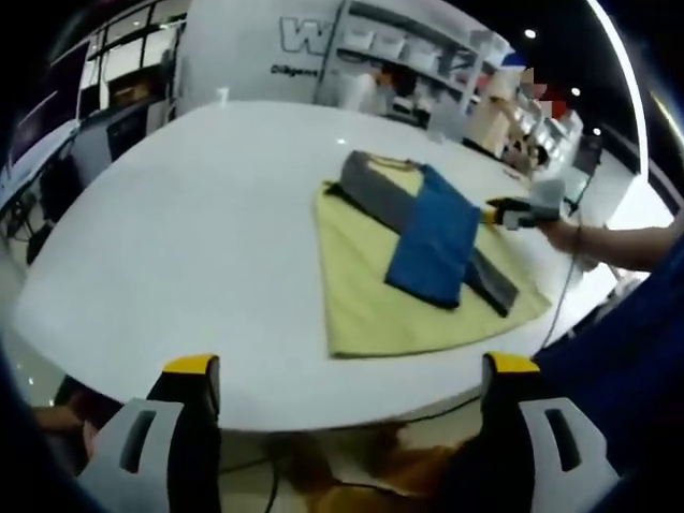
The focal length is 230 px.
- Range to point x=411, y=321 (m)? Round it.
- 0.20 meters
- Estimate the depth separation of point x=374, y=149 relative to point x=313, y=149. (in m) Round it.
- 0.10 meters
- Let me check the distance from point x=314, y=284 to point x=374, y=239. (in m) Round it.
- 0.10 meters
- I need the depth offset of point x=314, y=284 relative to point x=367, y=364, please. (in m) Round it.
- 0.04 meters
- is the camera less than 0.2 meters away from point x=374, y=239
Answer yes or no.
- no
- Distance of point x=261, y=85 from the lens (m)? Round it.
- 1.95 meters
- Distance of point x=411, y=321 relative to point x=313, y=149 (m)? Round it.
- 0.41 meters
